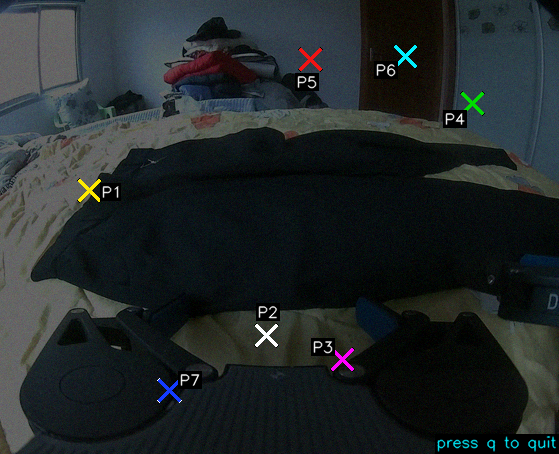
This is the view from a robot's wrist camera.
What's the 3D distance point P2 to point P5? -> 258.5 centimeters
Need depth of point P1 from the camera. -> 30.3 centimeters
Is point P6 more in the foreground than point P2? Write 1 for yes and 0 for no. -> 0
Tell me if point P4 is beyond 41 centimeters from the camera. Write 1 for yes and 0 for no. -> 1
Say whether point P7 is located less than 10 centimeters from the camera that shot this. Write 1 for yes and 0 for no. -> 1
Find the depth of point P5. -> 204.1 centimeters
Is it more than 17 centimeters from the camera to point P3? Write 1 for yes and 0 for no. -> 0
